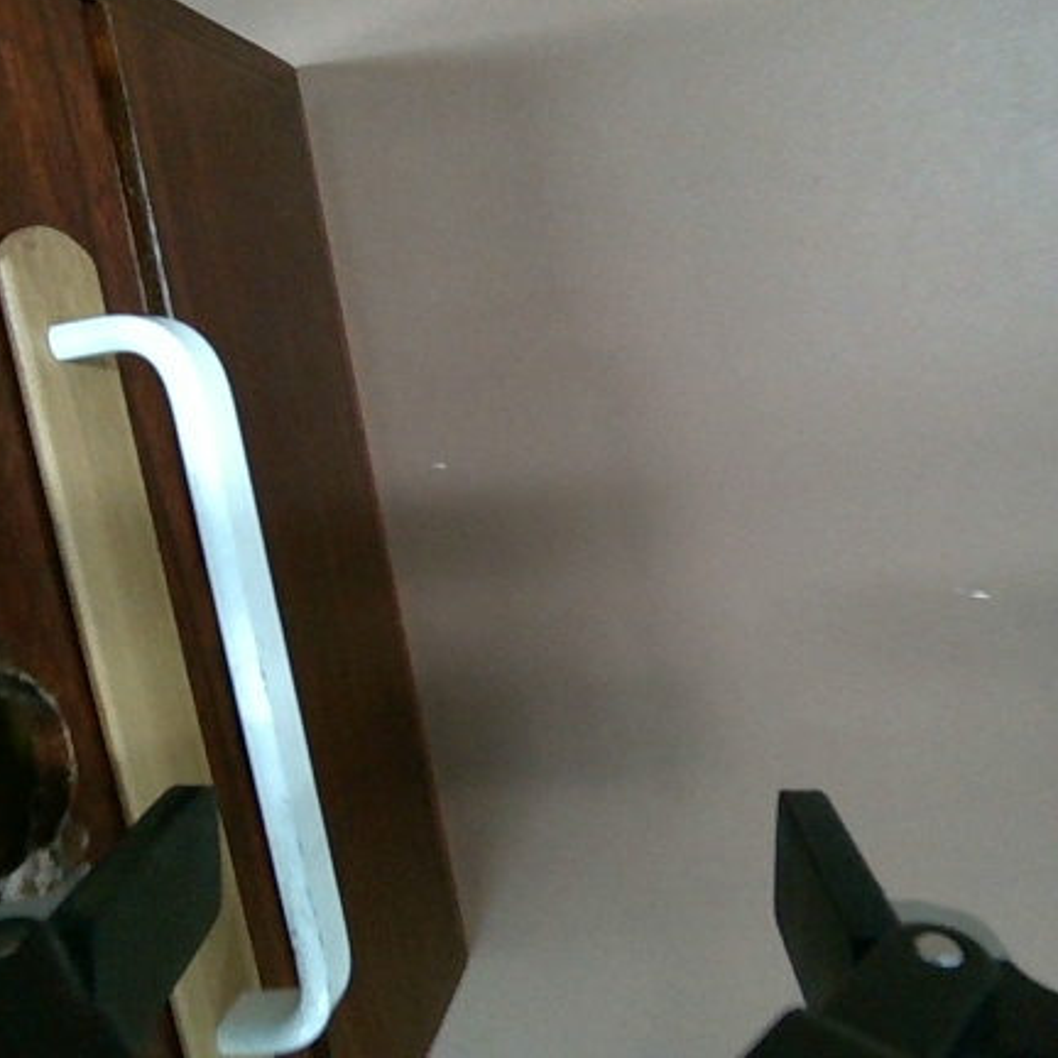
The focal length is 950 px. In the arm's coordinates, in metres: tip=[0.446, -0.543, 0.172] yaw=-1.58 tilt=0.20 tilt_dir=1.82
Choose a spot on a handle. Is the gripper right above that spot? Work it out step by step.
Handle: pixel (246, 667)
Where the gripper would land: (627, 584)
Offset right in the picture ≈ -0.062 m
Offset up in the picture ≈ 0.019 m (measured parallel to the ground, though from here the point appears below the landing spot)
Picture right, in the arm's axes = (cos(yaw), sin(yaw)) = (cos(-1.58), sin(-1.58)) = (-0.009, -1.000)
Picture up, in the arm's axes = (-sin(yaw), cos(yaw)) = (1.000, -0.009)
Move = offset right · picture right + offset up · picture up = -0.062 · (-0.009, -1.000) + 0.019 · (1.000, -0.009) = (0.020, 0.062) m
Goal = tip + move = (0.446, -0.543) + (0.020, 0.062) = (0.466, -0.481) m
Distance to move = √(0.020² + 0.062²) = 0.065 m
Lined up (within 0.02 m)? 0.065 ≥ 0.02, so no
